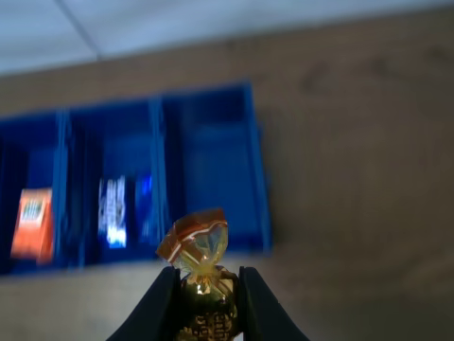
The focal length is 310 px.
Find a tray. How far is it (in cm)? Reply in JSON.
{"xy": [213, 162], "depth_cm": 37.4}
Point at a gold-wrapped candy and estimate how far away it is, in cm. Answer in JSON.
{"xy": [197, 248], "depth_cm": 8.0}
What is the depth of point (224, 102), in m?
0.33
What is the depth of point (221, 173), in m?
0.37
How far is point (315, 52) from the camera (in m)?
0.41
